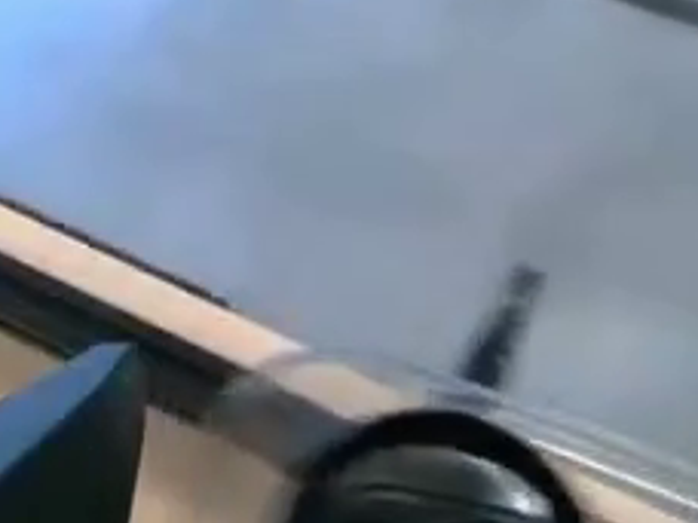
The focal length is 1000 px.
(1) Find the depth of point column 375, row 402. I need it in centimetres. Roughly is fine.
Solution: Around 33 cm.
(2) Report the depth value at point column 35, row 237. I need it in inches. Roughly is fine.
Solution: Around 14 in.
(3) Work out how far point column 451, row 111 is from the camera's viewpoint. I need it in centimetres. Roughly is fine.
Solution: Around 150 cm.
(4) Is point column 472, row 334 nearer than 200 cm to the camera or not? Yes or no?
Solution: Yes.
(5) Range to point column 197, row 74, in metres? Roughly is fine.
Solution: Around 1.50 m.
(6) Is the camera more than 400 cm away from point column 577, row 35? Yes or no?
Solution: No.
